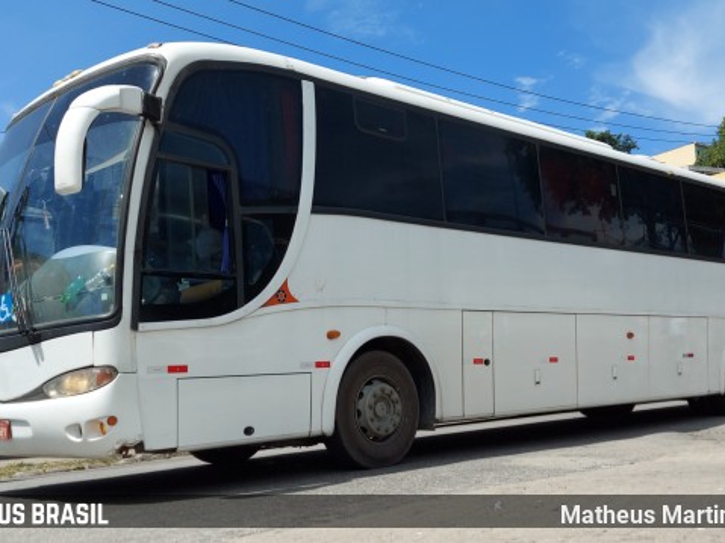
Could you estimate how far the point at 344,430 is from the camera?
25.0 ft

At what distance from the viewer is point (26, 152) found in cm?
728

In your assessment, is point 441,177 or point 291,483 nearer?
point 291,483

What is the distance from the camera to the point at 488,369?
9218 millimetres

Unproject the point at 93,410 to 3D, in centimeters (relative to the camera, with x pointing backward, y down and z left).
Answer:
(-611, 96, 186)

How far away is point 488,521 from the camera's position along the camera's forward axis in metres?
5.53

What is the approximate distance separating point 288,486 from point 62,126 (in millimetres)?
3333

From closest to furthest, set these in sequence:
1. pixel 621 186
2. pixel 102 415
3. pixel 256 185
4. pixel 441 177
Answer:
pixel 102 415, pixel 256 185, pixel 441 177, pixel 621 186

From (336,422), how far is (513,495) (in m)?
1.80

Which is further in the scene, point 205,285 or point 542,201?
point 542,201

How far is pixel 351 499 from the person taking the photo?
6.39 m

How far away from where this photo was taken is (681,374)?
1239 cm

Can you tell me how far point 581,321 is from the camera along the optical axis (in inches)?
418

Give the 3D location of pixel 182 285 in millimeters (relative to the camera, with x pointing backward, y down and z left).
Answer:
(-6657, 102, 1351)

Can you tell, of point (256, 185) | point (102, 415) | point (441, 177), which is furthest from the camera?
point (441, 177)

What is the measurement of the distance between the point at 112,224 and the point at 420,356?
330 cm

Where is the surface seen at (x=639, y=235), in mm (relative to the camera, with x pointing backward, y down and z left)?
(-11817, -484, -3688)

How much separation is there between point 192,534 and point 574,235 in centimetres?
669

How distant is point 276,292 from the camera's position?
23.7 feet

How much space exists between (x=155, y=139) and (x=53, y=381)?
6.27ft

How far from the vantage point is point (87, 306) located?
636 centimetres

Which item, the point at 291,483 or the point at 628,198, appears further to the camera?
the point at 628,198

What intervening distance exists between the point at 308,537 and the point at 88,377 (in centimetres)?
206
